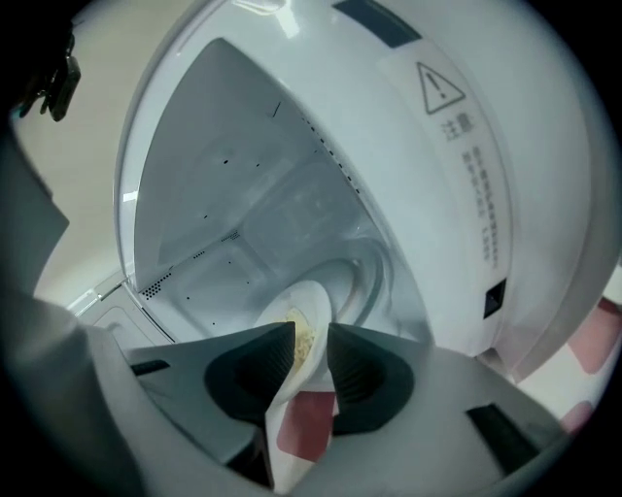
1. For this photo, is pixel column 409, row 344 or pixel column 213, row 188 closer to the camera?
Pixel column 409, row 344.
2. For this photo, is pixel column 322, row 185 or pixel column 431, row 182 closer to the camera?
Pixel column 431, row 182.
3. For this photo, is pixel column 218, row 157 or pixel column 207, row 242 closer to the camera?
Pixel column 218, row 157.
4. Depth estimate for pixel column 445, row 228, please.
29mm.
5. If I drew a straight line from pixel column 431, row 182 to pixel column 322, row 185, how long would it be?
257mm.
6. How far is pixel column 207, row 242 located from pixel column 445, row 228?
326mm.
